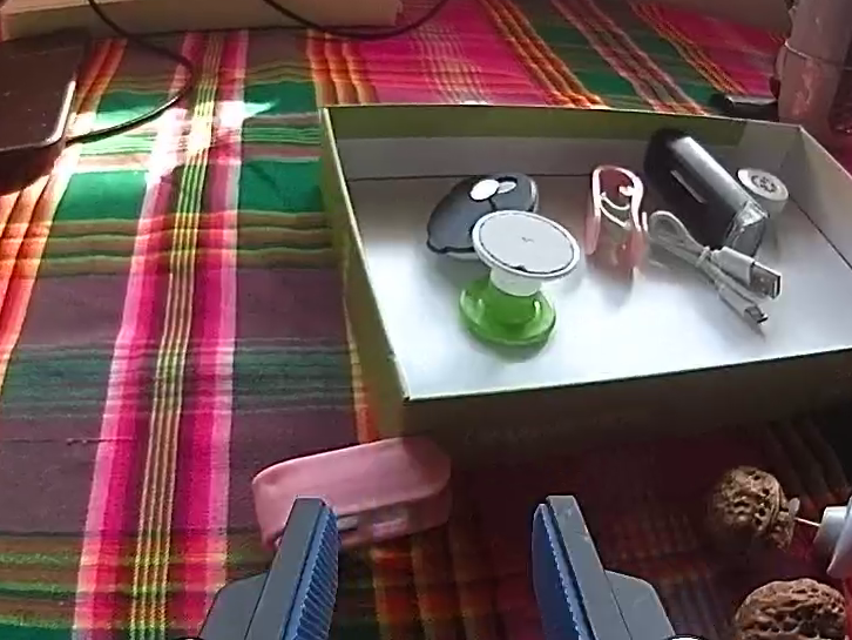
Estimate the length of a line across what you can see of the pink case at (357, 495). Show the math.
Physical span ~ 4.7 cm
Endpoints: (256, 516), (450, 476)
Span in the image = sqrt((450 - 256)**2 + (516 - 476)**2) = 198 px
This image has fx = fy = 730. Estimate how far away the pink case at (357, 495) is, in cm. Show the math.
Distance = focal length * physical span / span in the image = 730 * 4.7 / 198 = 17.3 cm
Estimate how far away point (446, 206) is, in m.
0.267
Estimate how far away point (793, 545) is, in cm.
19.2
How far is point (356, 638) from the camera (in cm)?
16.1
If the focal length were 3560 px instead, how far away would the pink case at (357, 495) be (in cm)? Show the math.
Distance = focal length * physical span / span in the image = 3560 * 4.7 / 198 = 84.5 cm
